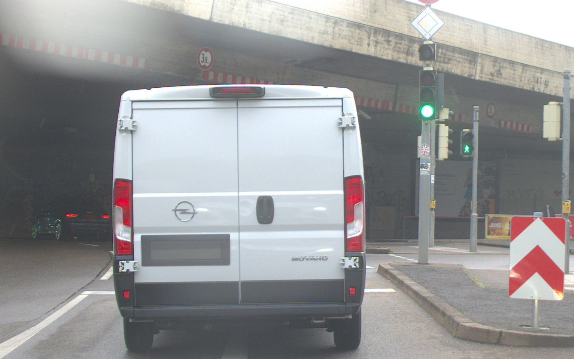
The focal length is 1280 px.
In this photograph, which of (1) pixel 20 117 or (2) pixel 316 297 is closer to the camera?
(2) pixel 316 297

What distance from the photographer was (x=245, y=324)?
32.1ft

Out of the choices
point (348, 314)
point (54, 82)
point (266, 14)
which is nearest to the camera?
point (348, 314)

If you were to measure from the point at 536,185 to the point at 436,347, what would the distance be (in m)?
46.1

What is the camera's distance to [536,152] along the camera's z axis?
186ft

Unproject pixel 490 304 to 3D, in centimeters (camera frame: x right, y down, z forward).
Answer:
(221, 135, 1387)

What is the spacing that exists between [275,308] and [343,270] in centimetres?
60

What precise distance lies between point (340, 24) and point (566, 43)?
11957 mm

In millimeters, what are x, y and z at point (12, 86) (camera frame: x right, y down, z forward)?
(-8180, -2755, 38284)

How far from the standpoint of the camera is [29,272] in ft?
65.4

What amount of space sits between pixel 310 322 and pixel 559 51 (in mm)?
33544

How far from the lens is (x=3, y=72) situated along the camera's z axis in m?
34.5

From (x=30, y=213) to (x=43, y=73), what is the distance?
25684 millimetres

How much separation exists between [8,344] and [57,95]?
98.3 ft

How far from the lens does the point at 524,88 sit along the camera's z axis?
137ft

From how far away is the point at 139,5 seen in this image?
28.9m

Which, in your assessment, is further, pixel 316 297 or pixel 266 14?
pixel 266 14

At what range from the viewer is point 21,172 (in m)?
58.9

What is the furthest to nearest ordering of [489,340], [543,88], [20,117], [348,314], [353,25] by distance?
1. [20,117]
2. [543,88]
3. [353,25]
4. [489,340]
5. [348,314]

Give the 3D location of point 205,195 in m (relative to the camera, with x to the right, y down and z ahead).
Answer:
(-0.63, 0.12, 9.90)

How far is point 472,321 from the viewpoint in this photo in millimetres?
11850

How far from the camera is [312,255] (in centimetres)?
987

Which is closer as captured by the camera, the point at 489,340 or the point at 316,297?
the point at 316,297
